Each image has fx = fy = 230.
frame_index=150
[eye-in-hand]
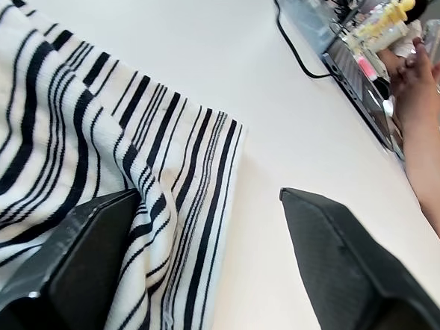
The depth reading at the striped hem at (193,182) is 11.5 cm.
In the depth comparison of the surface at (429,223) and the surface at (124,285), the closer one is the surface at (124,285).
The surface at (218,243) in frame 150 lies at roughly 10.5 cm from the camera.
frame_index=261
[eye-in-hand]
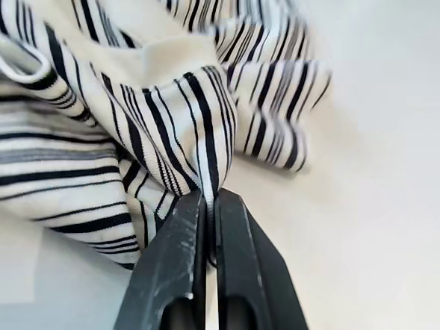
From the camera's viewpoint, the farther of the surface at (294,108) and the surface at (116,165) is the surface at (294,108).
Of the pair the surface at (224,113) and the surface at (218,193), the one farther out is the surface at (224,113).
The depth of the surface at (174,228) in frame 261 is 6.7 cm.
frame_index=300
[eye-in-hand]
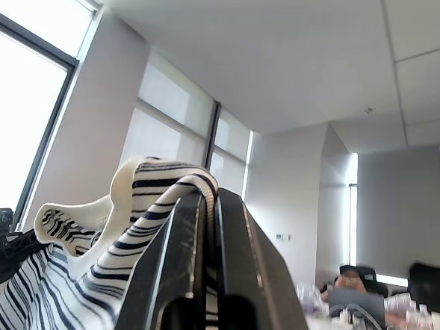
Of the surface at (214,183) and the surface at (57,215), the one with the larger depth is the surface at (57,215).
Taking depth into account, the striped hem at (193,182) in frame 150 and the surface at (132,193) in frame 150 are 3.5 cm apart.
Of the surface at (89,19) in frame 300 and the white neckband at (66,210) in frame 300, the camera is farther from the surface at (89,19) in frame 300.
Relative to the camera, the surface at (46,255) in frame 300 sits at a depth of 23.5 cm.
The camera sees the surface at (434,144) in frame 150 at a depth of 42.7 cm.
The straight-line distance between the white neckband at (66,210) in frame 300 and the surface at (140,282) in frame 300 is 17.9 cm.
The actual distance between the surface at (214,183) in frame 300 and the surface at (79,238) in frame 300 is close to 16.1 cm.
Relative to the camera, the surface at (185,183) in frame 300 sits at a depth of 9.1 cm.
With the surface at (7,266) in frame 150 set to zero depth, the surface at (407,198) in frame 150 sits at 31.4 cm.
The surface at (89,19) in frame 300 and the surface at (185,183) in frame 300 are 220.4 cm apart.
